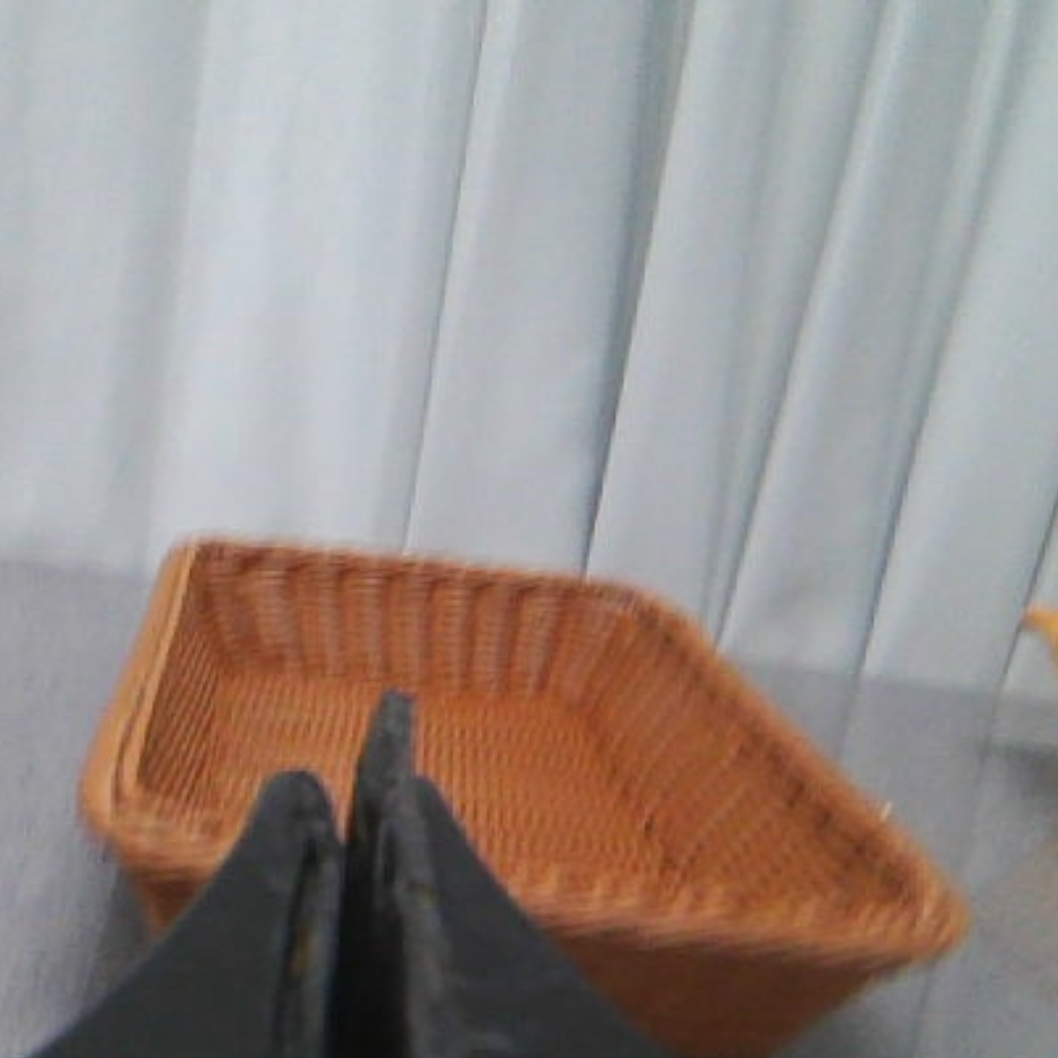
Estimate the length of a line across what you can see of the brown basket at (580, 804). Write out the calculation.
Actual size ~ 25.6 cm
Edge pixels: (119, 686), (958, 900)
Apparent size = sqrt((958 - 119)**2 + (900 - 686)**2) = 866 px
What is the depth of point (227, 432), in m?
0.792
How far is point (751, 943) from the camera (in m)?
0.325
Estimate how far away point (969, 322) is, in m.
0.791
